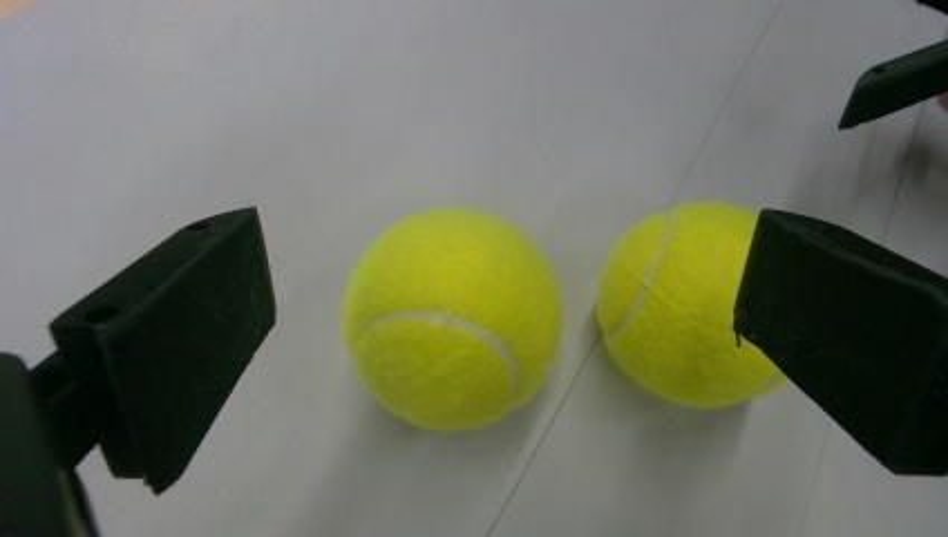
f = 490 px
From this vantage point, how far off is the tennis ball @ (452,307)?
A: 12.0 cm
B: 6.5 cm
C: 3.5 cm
A

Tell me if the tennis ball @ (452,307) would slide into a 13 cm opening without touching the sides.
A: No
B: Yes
B

